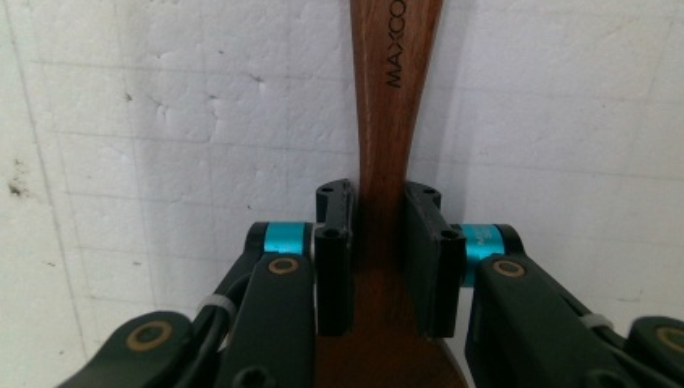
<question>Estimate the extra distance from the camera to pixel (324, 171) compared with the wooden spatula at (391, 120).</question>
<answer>2.2 centimeters.</answer>
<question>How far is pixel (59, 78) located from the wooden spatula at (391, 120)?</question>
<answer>9.7 centimeters.</answer>
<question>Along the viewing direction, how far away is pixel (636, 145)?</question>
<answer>9.7 centimeters.</answer>
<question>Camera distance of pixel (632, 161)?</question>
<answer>9.8 centimeters.</answer>
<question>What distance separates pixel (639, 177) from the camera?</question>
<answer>9.9 centimeters.</answer>
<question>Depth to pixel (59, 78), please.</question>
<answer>10.1 centimeters.</answer>
